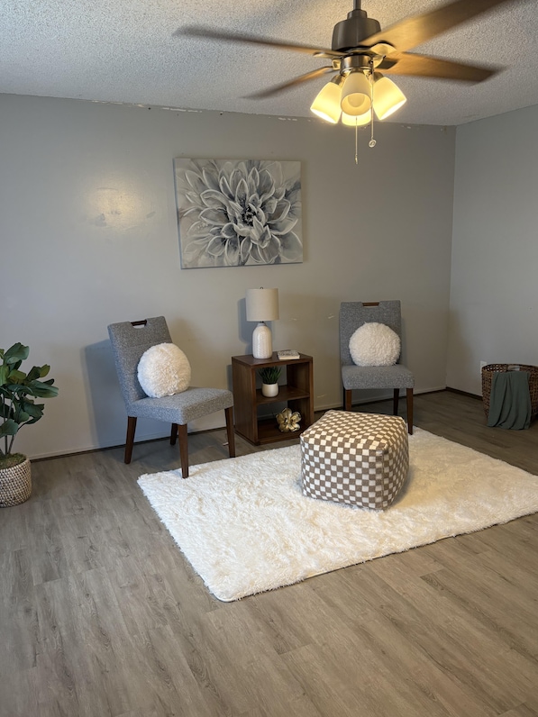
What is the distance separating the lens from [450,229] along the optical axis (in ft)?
17.4

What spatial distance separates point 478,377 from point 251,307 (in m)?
2.30

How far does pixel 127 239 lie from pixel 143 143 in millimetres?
665

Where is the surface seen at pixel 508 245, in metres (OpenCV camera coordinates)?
(1.98, -0.93, 4.75)

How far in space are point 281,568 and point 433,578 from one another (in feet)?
2.15

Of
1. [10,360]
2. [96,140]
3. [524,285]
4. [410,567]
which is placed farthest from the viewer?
[524,285]

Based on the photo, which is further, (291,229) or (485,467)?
(291,229)

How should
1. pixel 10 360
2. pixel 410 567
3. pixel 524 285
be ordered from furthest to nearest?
1. pixel 524 285
2. pixel 10 360
3. pixel 410 567

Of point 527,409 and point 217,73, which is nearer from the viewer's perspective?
point 217,73

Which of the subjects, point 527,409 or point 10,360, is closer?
point 10,360

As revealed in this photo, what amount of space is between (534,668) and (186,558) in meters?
1.50

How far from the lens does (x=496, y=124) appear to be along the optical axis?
4713 mm

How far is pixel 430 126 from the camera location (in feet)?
16.5

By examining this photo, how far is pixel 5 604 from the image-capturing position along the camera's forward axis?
2.39 m

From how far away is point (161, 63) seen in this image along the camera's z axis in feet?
10.1

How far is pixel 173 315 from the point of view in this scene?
429cm

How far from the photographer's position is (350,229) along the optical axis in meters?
4.83

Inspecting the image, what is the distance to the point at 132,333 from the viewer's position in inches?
152

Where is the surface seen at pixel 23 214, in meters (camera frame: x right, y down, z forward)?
(-1.59, -0.93, 3.76)

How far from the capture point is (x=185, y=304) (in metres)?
4.32

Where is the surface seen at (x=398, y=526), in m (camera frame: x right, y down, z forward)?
(0.65, 0.84, 2.86)

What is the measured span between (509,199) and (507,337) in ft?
3.70

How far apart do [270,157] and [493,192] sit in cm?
193
